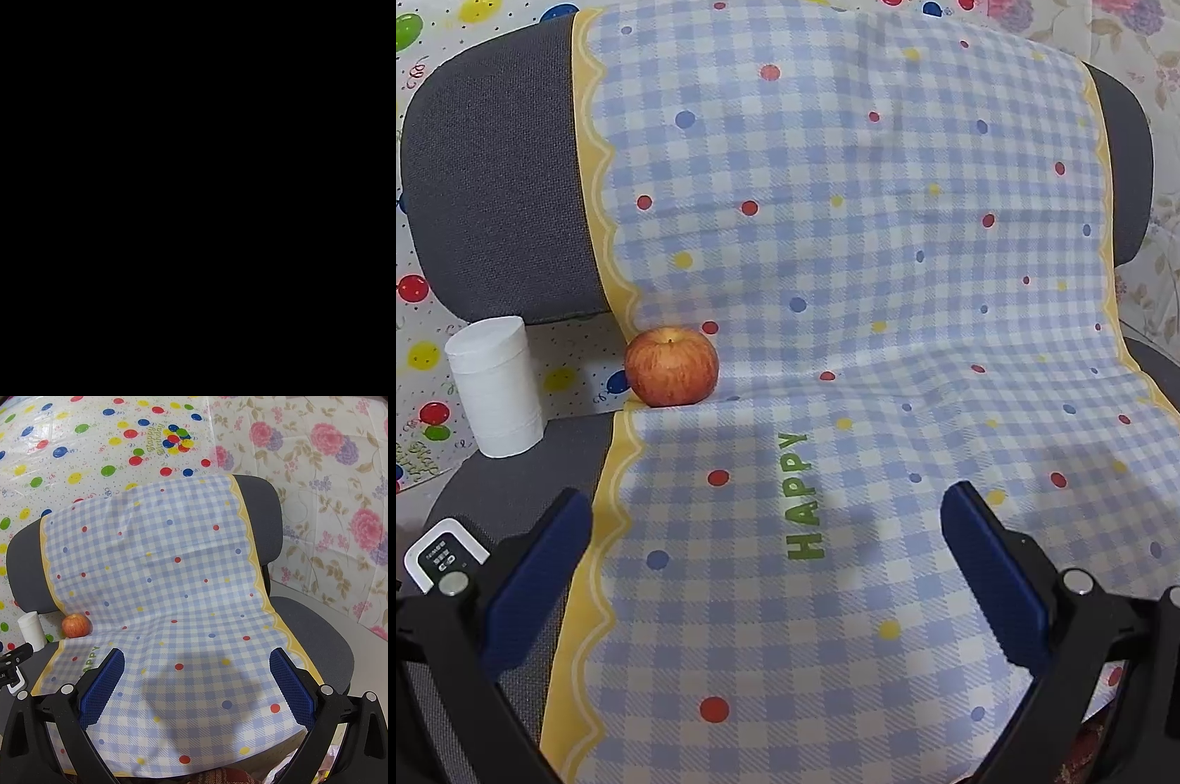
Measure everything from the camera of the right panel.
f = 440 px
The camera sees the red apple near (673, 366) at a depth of 13.7 inches.
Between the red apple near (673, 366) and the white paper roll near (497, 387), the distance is 5.8 inches.
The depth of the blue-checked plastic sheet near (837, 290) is 14.9 inches.
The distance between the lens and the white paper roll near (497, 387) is 11.7 inches.
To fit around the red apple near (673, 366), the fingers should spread 3.2 inches.
